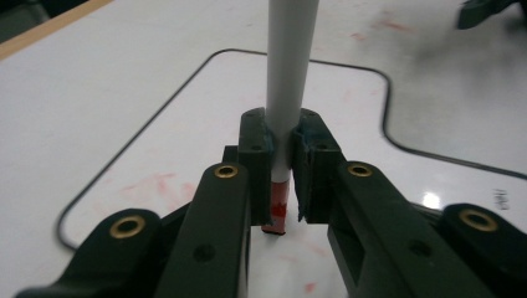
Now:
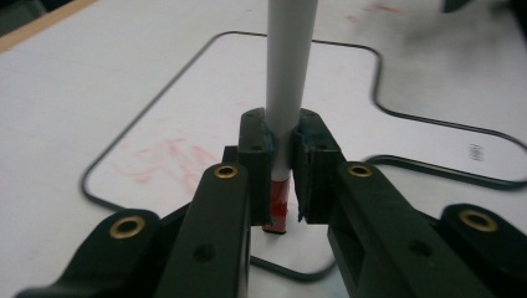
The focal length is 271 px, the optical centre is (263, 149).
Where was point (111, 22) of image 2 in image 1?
[104, 36]
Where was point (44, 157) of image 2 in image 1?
[19, 191]
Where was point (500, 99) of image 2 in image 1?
[522, 133]
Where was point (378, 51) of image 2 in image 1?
[387, 74]
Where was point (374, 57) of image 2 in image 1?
[383, 81]
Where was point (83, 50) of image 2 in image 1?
[73, 66]
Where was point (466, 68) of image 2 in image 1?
[483, 96]
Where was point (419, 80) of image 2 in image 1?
[432, 108]
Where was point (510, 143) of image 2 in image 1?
out of view
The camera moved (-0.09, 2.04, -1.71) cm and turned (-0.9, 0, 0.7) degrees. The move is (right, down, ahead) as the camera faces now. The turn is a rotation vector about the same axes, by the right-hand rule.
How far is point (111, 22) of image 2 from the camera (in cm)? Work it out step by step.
In image 1: (104, 36)
Lens distortion: small
Without the rotation = (104, 36) rotated by (0.9, 0, -0.7) degrees = (102, 33)
Shift in y = 33 - 22 = 11 px
Pixels from centre = 33 - 149 = -116 px
Depth = (focal length * move down - pixels from centre * move ahead) / shift = (271 * 2.04 - (-116) * (-1.71)) / 11 = (552.84 - 198.36) / 11 = 354.48 / 11 = 32.2 cm
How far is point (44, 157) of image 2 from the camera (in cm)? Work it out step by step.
In image 1: (19, 191)
Lens distortion: small
Without the rotation = (19, 191) rotated by (0.9, 0, -0.7) degrees = (20, 190)
Shift in y = 190 - 157 = 33 px
Pixels from centre = 190 - 149 = 41 px
Depth = (focal length * move down - pixels from centre * move ahead) / shift = (271 * 2.04 - 41 * (-1.71)) / 33 = (552.84 - (-70.11)) / 33 = 622.95 / 33 = 18.9 cm
